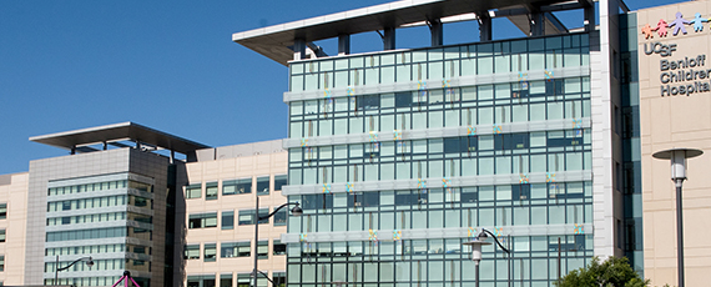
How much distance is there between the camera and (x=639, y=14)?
66923mm

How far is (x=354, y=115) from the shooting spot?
72034mm

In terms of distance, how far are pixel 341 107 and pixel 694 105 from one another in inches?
902

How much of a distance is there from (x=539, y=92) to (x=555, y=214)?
781 centimetres

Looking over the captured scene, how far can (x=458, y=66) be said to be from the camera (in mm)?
69440

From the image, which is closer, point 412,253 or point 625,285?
point 625,285

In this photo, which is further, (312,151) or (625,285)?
(312,151)

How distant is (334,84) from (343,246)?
1131 cm

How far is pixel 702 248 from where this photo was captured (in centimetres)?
6290

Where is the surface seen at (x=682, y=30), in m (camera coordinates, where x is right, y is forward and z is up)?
(19.99, 65.33, 6.90)

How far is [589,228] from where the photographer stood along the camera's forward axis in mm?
64363

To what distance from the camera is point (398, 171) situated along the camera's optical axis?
70.0m

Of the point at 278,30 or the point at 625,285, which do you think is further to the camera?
the point at 278,30

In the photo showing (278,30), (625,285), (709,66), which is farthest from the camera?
(278,30)

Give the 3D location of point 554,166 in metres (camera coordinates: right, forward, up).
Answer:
(12.35, 65.96, -1.44)

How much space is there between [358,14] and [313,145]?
9501 mm

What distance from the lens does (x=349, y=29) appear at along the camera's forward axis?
2928 inches

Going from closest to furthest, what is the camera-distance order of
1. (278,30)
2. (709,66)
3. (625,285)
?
1. (625,285)
2. (709,66)
3. (278,30)

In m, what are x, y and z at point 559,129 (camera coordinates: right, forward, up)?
(12.70, 66.25, 0.89)

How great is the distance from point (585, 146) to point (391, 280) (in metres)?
15.2

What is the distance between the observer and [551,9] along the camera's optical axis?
69761 mm

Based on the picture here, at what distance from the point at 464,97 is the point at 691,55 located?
14.1 meters

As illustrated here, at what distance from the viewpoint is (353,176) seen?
233 feet
